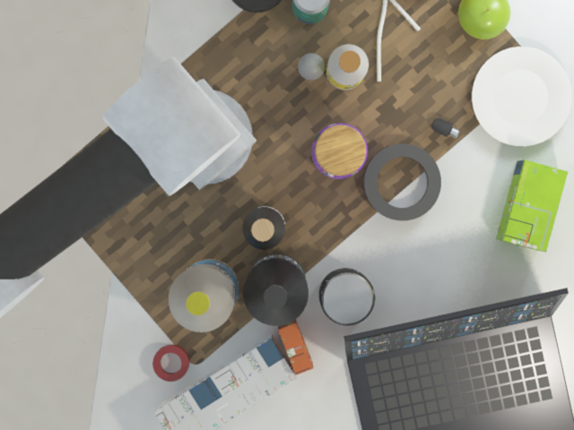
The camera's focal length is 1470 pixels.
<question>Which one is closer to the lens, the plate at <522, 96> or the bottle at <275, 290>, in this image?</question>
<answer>the bottle</answer>
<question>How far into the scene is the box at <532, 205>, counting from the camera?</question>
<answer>212 cm</answer>
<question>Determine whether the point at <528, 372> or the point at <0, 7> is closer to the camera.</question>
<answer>the point at <528, 372></answer>
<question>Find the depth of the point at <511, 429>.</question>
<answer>219 cm</answer>
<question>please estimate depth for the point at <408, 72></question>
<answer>219 cm</answer>
